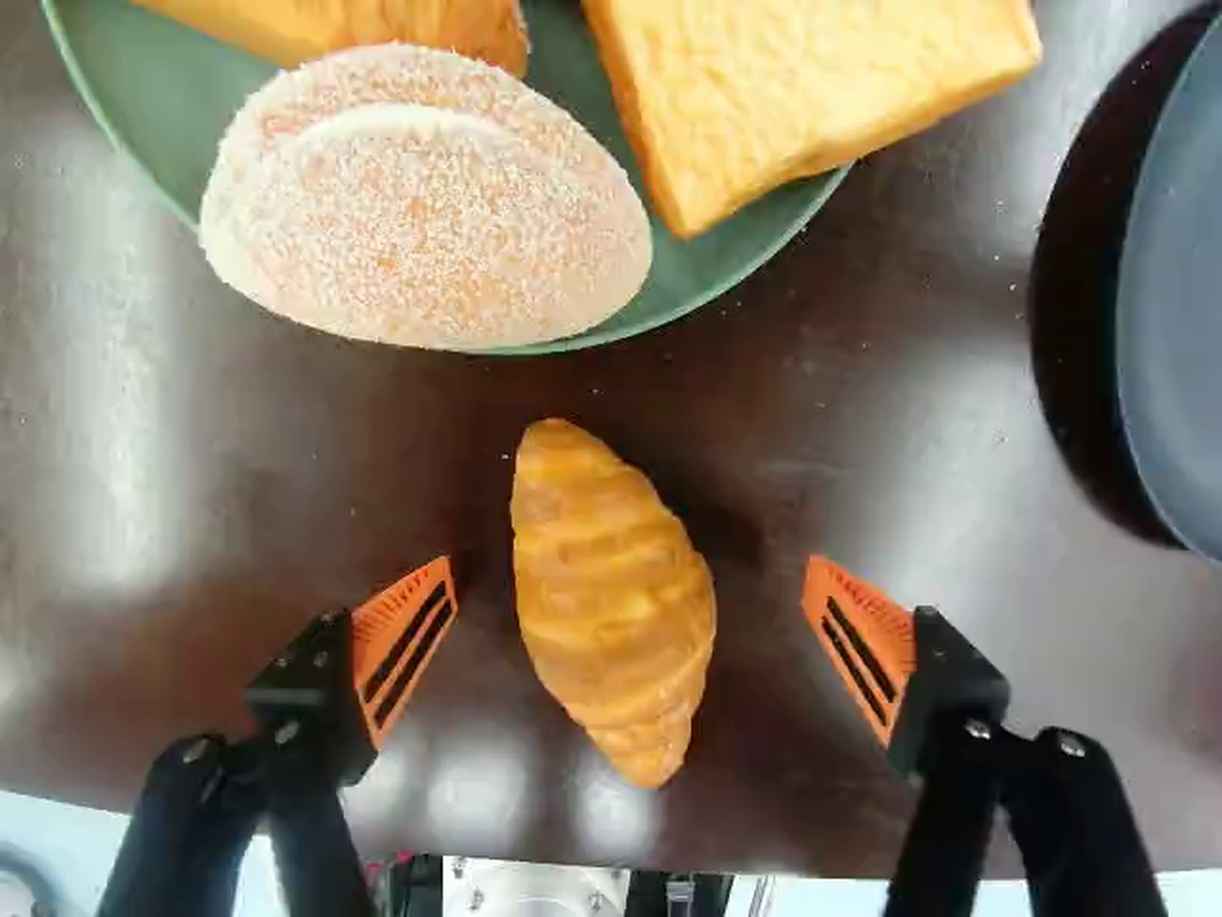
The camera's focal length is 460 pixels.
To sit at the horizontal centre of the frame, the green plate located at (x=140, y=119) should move right.
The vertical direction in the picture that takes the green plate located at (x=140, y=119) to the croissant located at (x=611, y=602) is down.
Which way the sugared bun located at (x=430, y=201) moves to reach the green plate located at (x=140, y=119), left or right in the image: left.
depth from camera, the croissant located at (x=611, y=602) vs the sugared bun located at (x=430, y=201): farther
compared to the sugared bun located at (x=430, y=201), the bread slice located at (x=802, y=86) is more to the right in this shot.
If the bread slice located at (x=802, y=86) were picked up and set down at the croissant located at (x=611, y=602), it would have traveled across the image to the left.
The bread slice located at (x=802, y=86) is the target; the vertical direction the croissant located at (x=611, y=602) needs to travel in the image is up.
